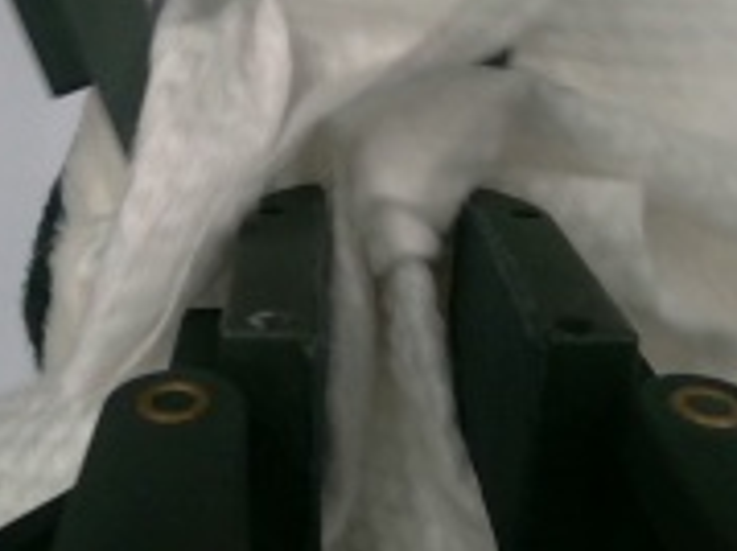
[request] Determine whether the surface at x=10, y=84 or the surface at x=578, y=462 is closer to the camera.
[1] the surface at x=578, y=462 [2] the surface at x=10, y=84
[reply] 1
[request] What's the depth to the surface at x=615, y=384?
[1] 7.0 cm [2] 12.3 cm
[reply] 1
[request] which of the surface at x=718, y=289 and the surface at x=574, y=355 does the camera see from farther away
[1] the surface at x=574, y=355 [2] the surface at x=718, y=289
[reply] 2
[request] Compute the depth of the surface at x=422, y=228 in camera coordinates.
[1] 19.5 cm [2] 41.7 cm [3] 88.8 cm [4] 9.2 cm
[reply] 4
